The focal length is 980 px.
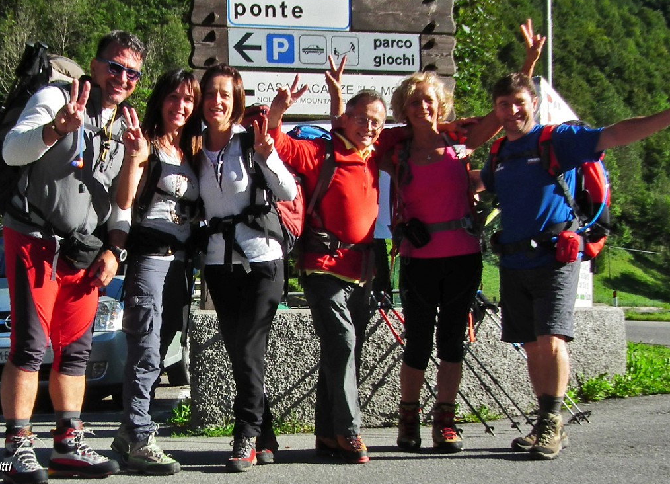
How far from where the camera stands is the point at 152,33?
5696 centimetres

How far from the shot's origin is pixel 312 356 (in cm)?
589

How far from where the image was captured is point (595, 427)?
5680mm

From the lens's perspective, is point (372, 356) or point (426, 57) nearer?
point (372, 356)

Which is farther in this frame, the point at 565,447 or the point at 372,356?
the point at 372,356

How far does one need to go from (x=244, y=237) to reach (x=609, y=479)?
6.35 feet

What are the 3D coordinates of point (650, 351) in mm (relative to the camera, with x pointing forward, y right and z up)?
(9338, 2981, -1032)

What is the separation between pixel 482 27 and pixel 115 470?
44.3ft

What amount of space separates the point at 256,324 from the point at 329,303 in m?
0.37

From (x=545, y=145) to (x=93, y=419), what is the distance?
12.9 feet

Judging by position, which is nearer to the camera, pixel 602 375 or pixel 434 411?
pixel 434 411

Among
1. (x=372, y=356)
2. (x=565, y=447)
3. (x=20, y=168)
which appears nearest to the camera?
(x=20, y=168)

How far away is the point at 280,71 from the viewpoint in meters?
6.87

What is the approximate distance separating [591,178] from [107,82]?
2459mm

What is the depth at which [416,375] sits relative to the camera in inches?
202

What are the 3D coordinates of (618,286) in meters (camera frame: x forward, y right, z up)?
(73.01, 21.00, -3.29)

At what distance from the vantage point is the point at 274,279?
15.3ft

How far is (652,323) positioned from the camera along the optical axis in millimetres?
24559

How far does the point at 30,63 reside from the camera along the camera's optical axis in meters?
4.34

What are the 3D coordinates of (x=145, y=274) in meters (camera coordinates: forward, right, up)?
(4.51, -0.87, -0.15)

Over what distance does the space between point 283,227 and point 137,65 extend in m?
1.02

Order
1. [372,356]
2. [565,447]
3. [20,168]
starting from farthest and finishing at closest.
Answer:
[372,356] > [565,447] > [20,168]

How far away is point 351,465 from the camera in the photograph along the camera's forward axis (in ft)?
15.4
